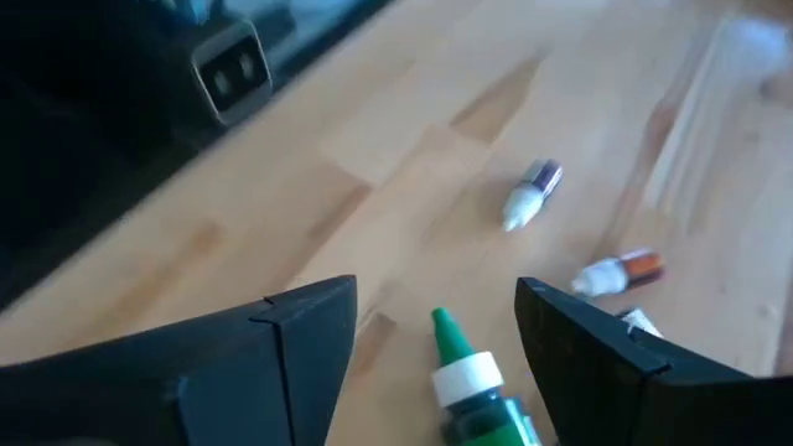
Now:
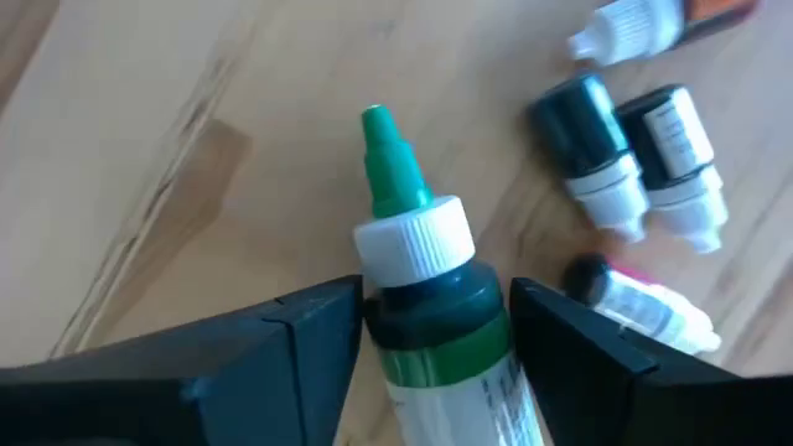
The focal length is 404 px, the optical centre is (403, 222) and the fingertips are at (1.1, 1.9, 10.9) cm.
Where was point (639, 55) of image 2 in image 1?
[609, 292]
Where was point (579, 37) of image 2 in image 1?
[575, 282]
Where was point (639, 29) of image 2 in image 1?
[604, 278]
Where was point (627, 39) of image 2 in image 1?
[599, 283]
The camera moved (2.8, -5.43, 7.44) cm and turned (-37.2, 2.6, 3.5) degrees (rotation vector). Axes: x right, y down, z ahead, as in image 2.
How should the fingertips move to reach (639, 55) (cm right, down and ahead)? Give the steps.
Match in image 1: (609, 292)
Lens distortion: too large to triangulate
Depth by eye ≈ 10.4 cm
Right of the camera ≈ 6.2 cm
Down from the camera ≈ -4.4 cm
From the fingertips = (right, down, depth) − fingertips = (6.2, -4.4, 10.4) − (1.1, 1.9, 10.9) = (5.1, -6.3, -0.5) cm
Is that point where the fingertips would close? no
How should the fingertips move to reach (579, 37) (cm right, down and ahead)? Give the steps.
Match in image 1: (575, 282)
Lens distortion: small
With the camera's turn undone = (575, 282) rotated by (37.2, -2.6, -3.5) degrees = (570, -10)
Shift in y = -10 − 37 = -47 px
Pixels from centre = -10 − 222 = -232 px
Depth = (focal length × move down − pixels from centre × move ahead) / shift = (404 × (-5.43) − (-232) × 7.44) / (-47) = (-2193.72 − (-1726.08)) / (-47) = -467.64 / (-47) = 9.9 cm
Right of the camera = (x − centre x) × depth / focal length = (579 − 403) × 9.9 / 404 = 4.3 cm
Down from the camera = (y − centre y) × depth / focal length = (37 − 222) × 9.9 / 404 = -4.5 cm
From the fingertips = (right, down, depth) − fingertips = (4.3, -4.5, 9.9) − (1.1, 1.9, 10.9) = (3.2, -6.4, -1.0) cm
Is that point where the fingertips would close? no
